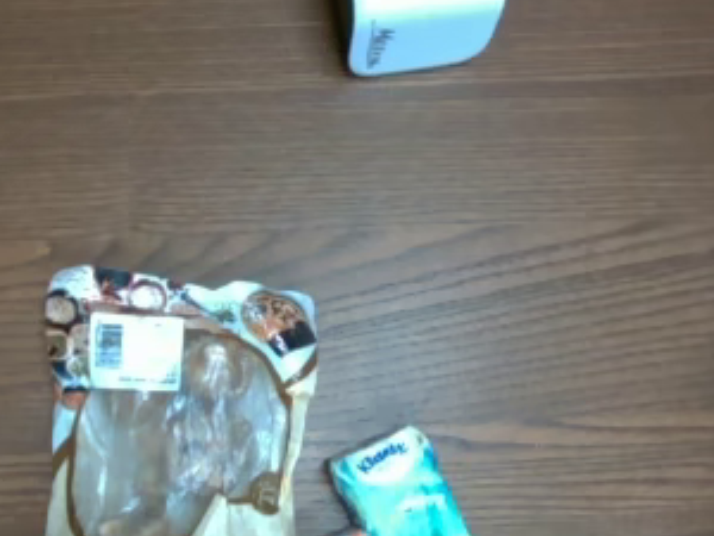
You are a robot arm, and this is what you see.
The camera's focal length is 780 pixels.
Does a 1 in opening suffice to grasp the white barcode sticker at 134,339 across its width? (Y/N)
N

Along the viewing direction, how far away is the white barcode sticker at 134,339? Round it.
roughly 41 cm

